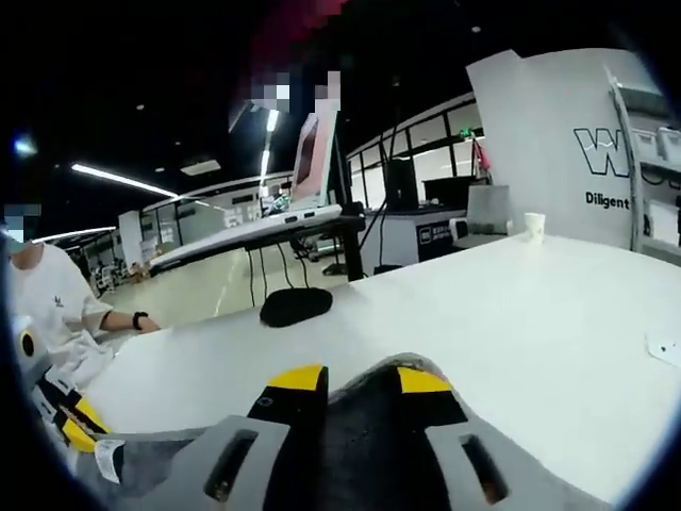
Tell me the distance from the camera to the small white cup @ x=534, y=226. 50.1 centimetres
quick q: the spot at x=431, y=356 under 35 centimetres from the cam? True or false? true
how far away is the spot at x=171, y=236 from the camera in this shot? 453.3 centimetres
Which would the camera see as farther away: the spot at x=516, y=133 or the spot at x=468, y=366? the spot at x=516, y=133
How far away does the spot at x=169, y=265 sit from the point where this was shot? 21.6 centimetres
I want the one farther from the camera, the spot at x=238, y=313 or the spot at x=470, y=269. the spot at x=470, y=269
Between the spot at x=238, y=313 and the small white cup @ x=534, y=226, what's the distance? 78.4 centimetres
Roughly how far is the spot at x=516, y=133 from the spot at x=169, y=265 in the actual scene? 308.0 centimetres
